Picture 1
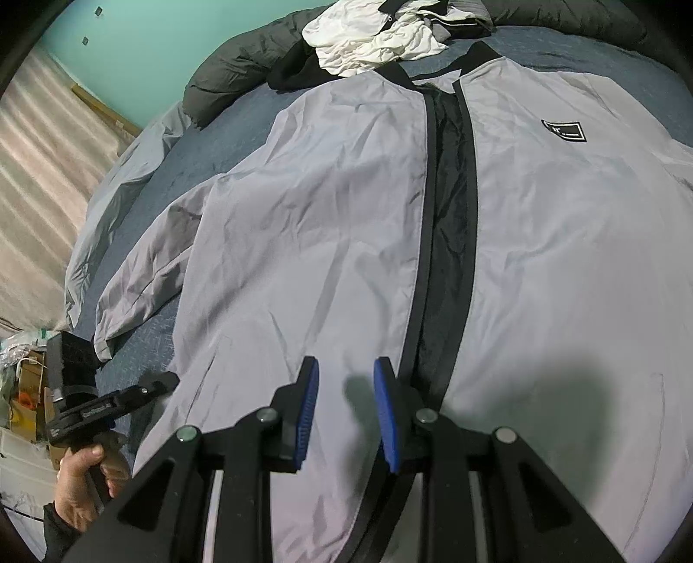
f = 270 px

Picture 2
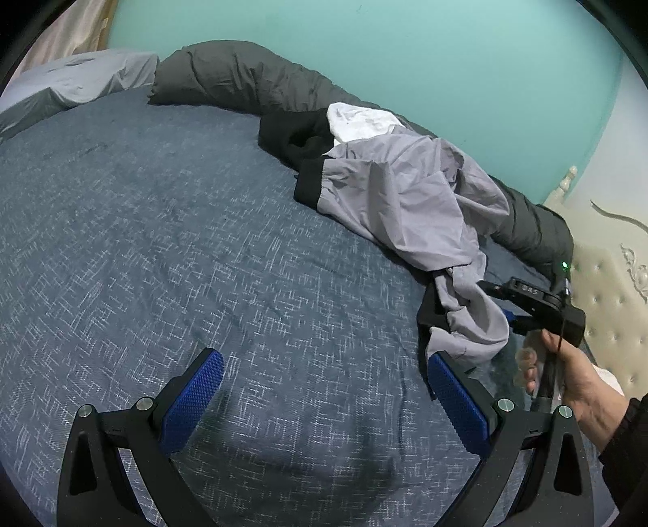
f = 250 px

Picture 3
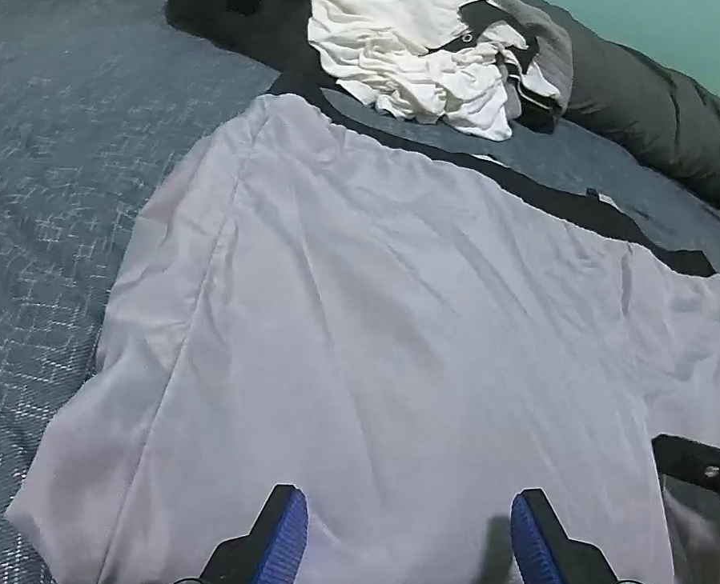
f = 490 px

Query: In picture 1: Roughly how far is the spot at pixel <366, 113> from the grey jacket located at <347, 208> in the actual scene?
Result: about 124 mm
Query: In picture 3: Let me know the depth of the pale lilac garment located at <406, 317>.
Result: about 181 mm
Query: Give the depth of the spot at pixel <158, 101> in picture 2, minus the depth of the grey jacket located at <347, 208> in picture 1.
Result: 264 mm
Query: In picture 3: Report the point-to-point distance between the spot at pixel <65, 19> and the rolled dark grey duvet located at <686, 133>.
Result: about 1006 mm
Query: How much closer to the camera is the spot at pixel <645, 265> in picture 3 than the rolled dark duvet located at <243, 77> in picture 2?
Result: 158 mm
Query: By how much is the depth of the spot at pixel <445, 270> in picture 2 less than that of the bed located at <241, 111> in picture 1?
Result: 239 mm
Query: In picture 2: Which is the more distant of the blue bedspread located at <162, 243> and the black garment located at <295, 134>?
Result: the black garment
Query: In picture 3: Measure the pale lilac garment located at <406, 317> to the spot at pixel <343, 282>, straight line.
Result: about 26 mm
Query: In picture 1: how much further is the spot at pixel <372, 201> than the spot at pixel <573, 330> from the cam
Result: about 90 mm
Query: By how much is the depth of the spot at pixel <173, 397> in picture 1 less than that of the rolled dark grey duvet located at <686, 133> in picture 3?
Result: 573 mm
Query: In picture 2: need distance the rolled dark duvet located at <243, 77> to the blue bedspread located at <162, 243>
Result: about 583 mm
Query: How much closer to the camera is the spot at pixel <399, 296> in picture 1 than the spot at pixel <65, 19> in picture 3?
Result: 238 mm
